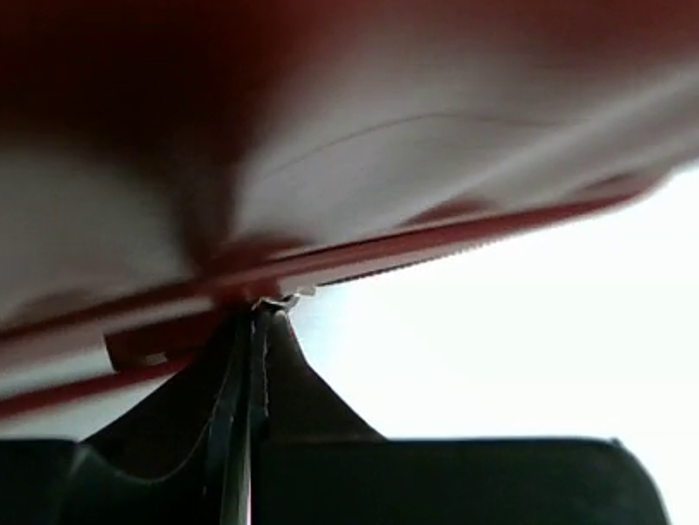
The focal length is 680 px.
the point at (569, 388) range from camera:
30.5 centimetres
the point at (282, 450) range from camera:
3.4 centimetres
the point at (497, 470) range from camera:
3.4 centimetres
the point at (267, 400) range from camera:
9.2 centimetres
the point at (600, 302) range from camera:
31.6 centimetres
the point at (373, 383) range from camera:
27.5 centimetres
